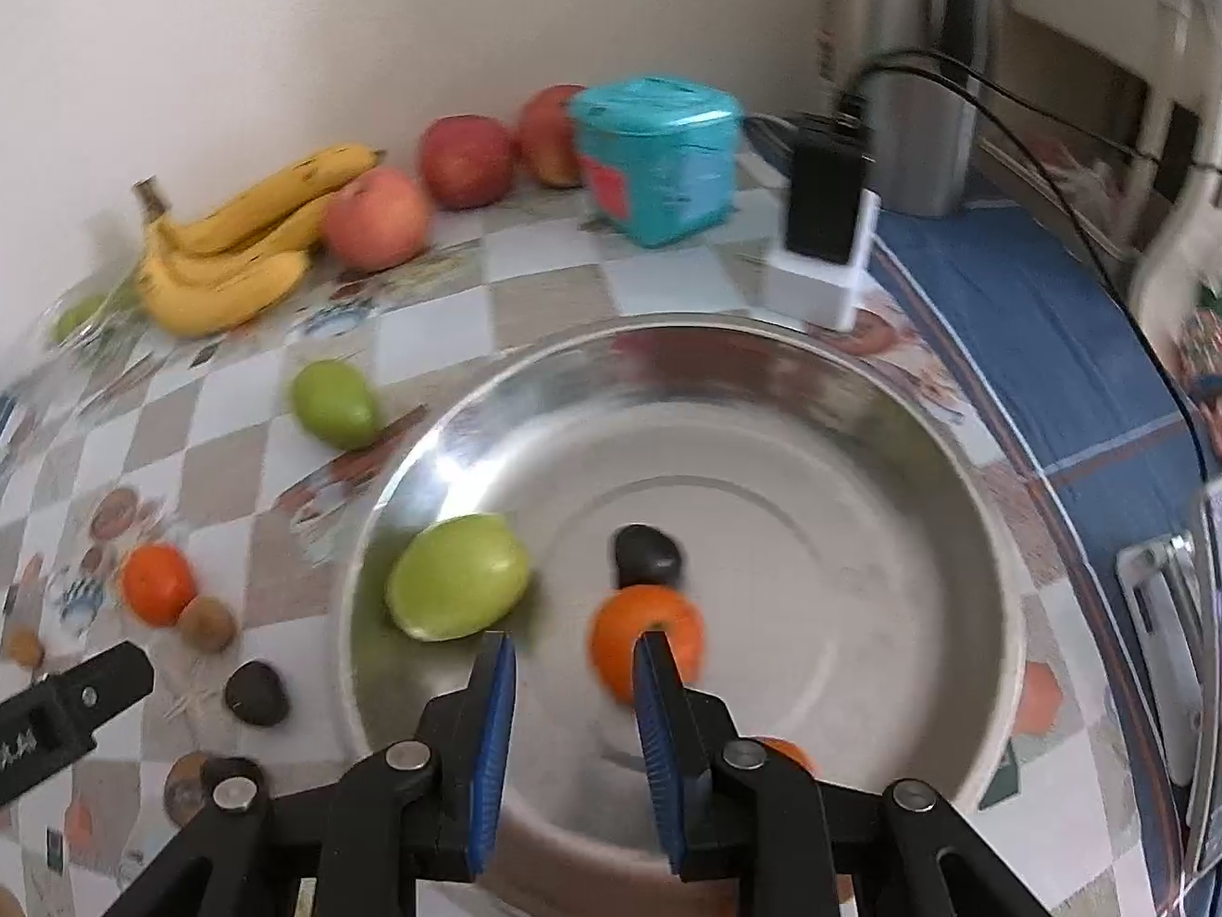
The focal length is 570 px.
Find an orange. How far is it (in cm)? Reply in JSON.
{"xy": [619, 634], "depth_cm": 16.7}
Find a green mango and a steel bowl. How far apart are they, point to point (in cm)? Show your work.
Green mango: pixel (458, 575), depth ≈ 18.3 cm
Steel bowl: pixel (894, 459), depth ≈ 19.5 cm
Offset in the image plane ≈ 16.8 cm
Depth offset = 19.5 - 18.3 = 1.2 cm
Total distance = √(offset in the image plane² + depth offset²) = √(16.8² + 1.2²) = 16.8 cm
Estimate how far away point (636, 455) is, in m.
0.236
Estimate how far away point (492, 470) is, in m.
0.234
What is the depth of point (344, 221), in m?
0.311
